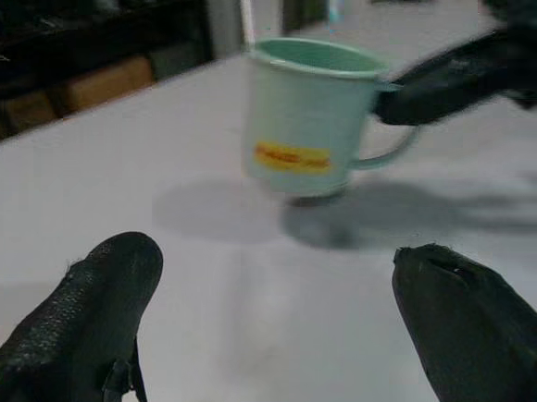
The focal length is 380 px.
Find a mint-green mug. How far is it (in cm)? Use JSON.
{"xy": [316, 90], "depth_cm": 19.5}
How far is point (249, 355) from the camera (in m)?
0.217
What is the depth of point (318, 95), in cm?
19.7
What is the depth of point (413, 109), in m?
0.213
